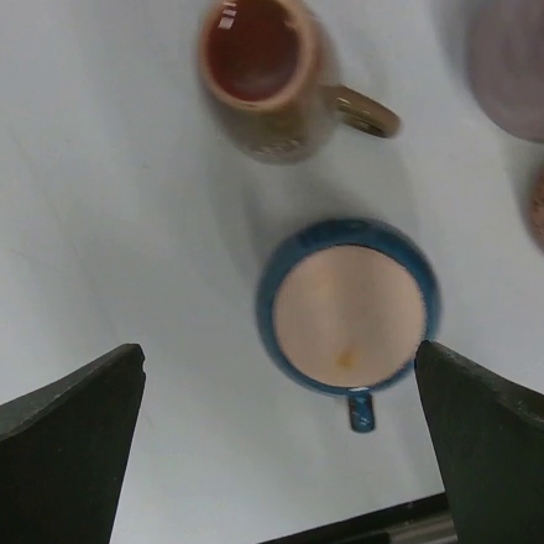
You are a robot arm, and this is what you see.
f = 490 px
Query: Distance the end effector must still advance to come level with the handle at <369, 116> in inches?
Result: 4.4
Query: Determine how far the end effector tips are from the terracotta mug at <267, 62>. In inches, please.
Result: 3.9
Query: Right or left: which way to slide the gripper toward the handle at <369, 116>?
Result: right
